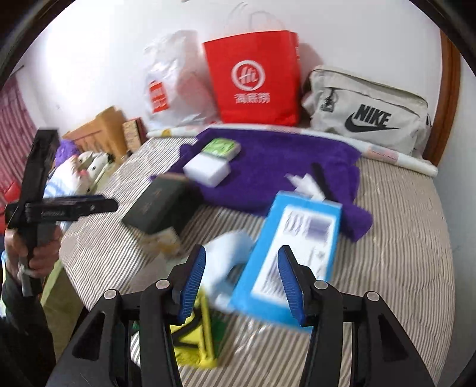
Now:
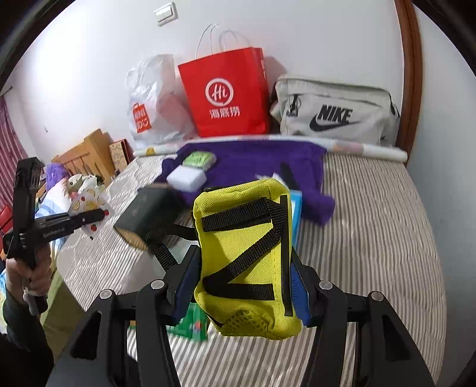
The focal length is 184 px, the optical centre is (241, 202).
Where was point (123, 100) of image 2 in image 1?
[140, 78]
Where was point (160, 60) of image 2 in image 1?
[183, 36]
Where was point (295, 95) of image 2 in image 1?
[332, 89]
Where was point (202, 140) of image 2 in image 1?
[225, 126]
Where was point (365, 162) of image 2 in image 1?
[397, 173]
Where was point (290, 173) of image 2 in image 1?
[322, 176]
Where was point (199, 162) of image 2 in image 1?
[221, 151]
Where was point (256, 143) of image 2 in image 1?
[286, 136]
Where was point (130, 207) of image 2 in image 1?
[141, 199]
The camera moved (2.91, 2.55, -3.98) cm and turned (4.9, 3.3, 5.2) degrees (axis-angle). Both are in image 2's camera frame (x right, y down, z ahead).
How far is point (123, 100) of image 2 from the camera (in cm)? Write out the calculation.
Same point in image 1: (140, 78)
Lens distortion: too large to triangulate
Estimated depth ≈ 64.8 cm
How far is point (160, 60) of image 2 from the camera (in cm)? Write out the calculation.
Same point in image 1: (183, 36)
Lens distortion: too large to triangulate
Estimated depth ≈ 39.6 cm
